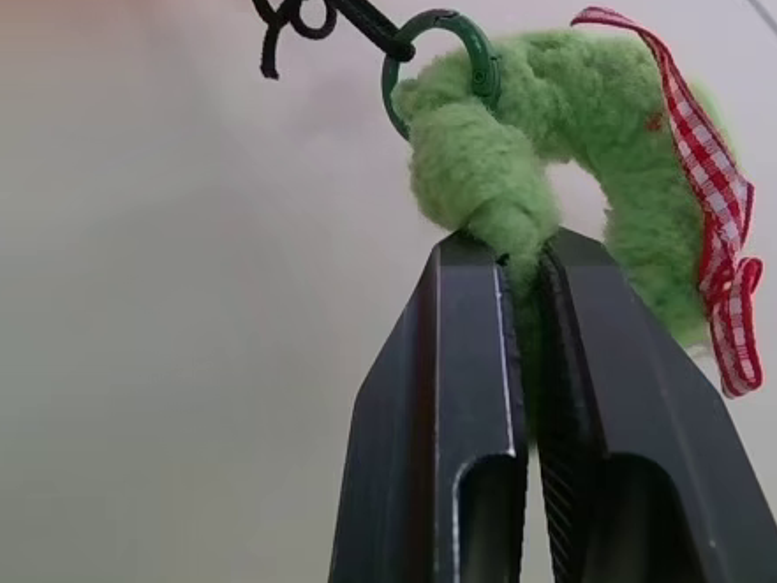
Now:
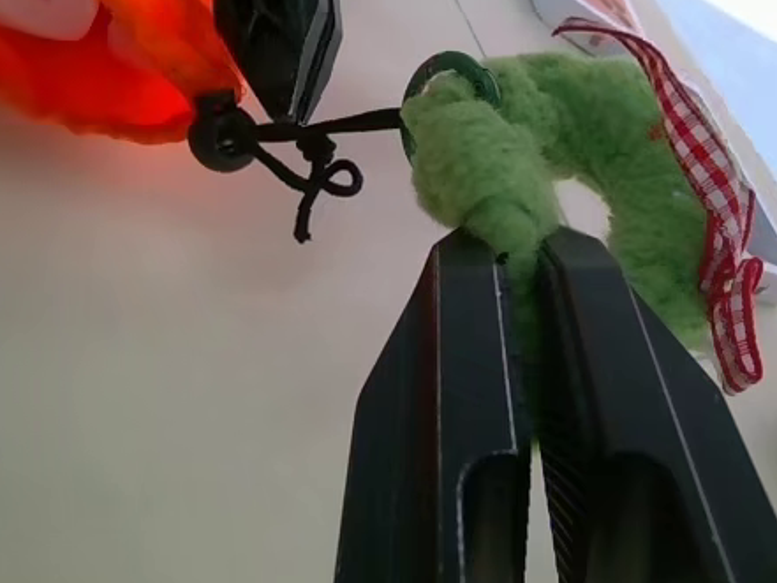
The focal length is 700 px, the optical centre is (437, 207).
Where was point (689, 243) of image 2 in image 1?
on the gripper
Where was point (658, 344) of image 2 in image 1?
on the gripper
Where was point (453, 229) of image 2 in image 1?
on the gripper
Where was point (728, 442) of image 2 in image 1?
on the gripper
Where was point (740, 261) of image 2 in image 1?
on the gripper
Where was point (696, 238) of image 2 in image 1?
on the gripper
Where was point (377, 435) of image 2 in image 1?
on the gripper
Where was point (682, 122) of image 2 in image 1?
on the gripper
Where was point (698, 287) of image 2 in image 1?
on the gripper
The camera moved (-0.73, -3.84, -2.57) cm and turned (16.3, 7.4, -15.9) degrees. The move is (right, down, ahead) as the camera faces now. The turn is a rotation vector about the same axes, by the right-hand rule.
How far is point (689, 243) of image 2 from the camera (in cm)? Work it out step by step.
Match in image 1: it moves with the camera, so can't triangulate
Estimated depth ≈ 10.7 cm
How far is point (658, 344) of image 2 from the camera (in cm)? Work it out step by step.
Match in image 1: it moves with the camera, so can't triangulate
Estimated depth ≈ 6.8 cm
